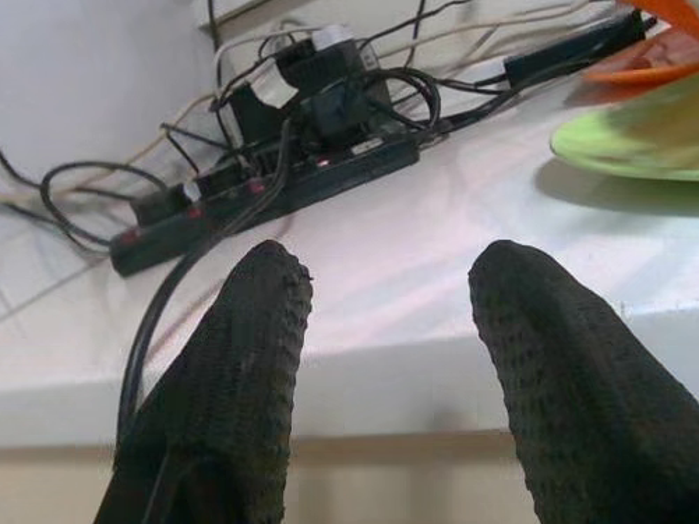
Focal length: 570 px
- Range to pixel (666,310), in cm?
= 14.8
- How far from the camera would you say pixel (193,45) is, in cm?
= 74.8
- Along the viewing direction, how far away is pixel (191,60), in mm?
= 735
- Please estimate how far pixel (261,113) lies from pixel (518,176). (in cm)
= 39.2
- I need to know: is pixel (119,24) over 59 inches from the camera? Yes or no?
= No
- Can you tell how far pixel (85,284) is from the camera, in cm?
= 48.5
